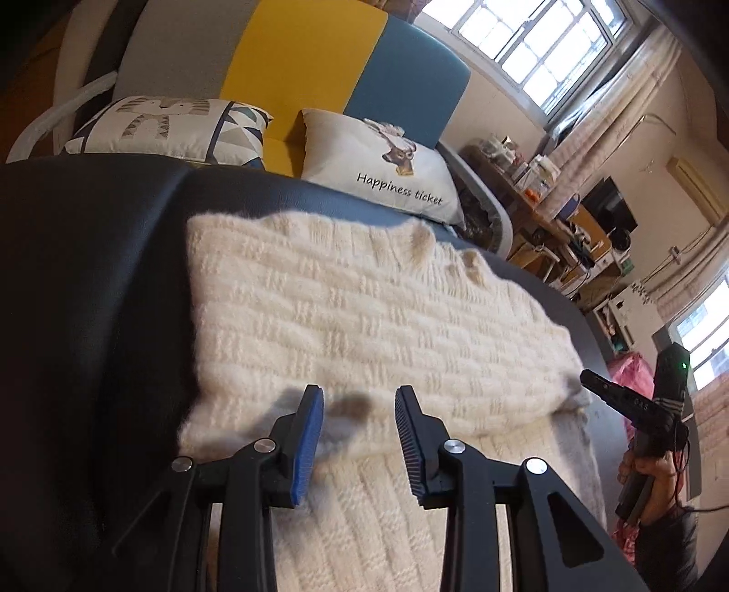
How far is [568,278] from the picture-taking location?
1.607 meters

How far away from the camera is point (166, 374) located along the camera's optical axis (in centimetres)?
12.4

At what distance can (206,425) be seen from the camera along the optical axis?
96mm

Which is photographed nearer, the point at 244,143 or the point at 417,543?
the point at 417,543

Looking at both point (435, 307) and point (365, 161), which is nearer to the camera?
point (435, 307)

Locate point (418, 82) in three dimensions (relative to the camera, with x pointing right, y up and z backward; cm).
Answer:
(19.5, 76.0, -65.0)

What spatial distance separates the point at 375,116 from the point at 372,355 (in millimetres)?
852

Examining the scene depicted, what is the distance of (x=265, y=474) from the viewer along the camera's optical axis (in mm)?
69

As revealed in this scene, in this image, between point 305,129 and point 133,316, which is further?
point 305,129

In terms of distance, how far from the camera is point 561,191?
1189mm

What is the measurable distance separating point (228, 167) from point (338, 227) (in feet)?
0.481

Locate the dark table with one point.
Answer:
(92,273)

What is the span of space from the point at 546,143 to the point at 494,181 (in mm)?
590

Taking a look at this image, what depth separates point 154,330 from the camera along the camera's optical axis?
0.436 feet

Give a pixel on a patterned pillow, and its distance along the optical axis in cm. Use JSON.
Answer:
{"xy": [173, 127], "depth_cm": 37.1}

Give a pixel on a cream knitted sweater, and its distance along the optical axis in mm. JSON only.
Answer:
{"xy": [364, 318], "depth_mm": 176}

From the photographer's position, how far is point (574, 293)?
198.4cm

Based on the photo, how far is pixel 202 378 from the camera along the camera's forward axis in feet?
0.353

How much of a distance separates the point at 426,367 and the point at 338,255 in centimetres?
10.4

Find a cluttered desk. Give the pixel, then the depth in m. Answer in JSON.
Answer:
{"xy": [544, 223], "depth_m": 0.959}

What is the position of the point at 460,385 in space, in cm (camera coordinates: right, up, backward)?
(7.0, -4.6, -17.8)
